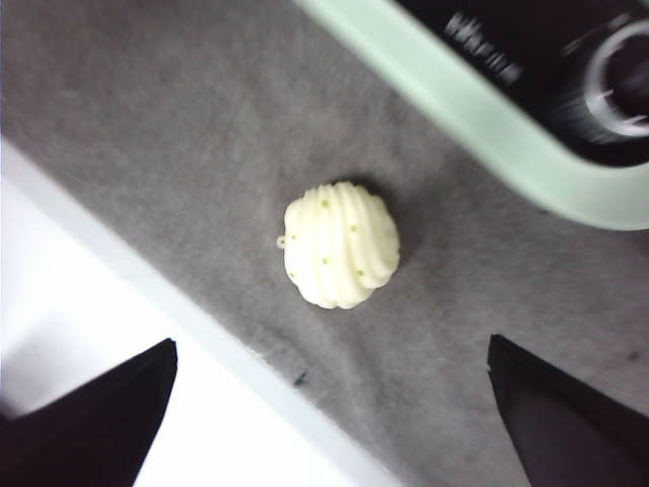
| deeper of the point at x=527, y=218 and the point at x=354, y=39 | the point at x=527, y=218 |
| the bun at pixel x=342, y=245 camera range | 197mm |
| the point at x=419, y=46 depth | 155mm |
| spatial distance the point at x=154, y=32 to the bun at pixel x=342, y=245 | 139mm |
| depth reading for the point at x=275, y=231 | 230mm |
| 3D distance between the point at x=419, y=46 and the point at x=354, y=39 | 23mm |
